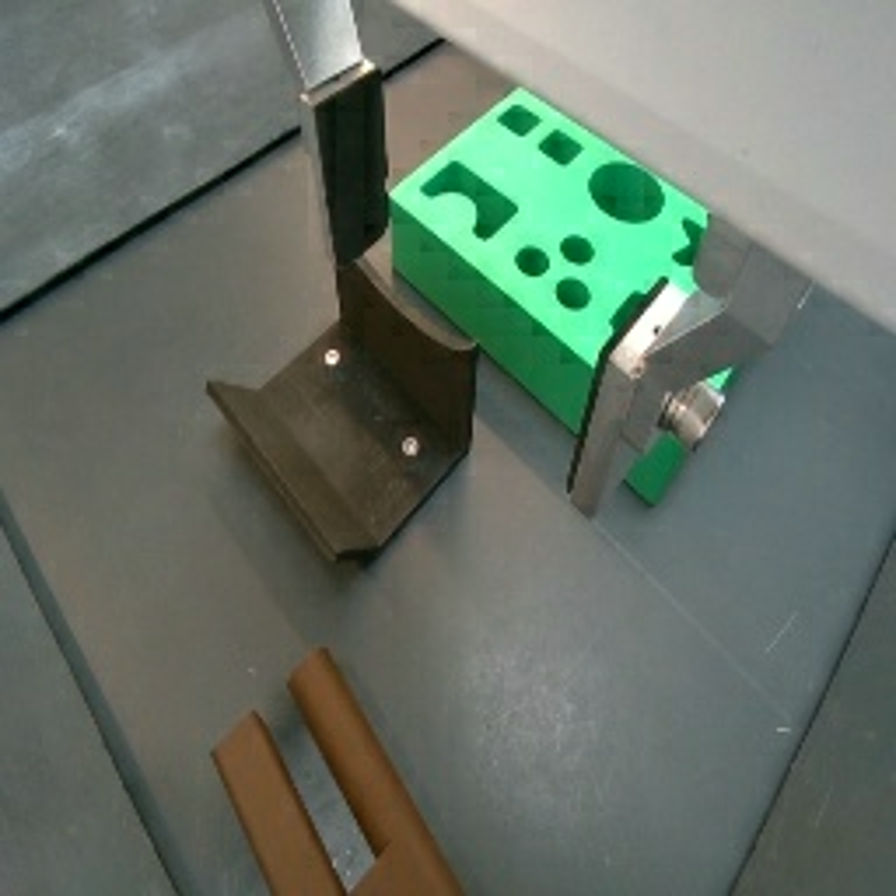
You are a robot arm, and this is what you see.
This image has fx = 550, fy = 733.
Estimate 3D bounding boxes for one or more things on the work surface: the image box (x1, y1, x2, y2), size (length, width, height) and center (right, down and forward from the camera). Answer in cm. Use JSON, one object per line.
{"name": "black metal bracket", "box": [206, 259, 480, 560], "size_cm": [11.7, 10.6, 6.0], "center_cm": [-6.3, -1.8, 32.1]}

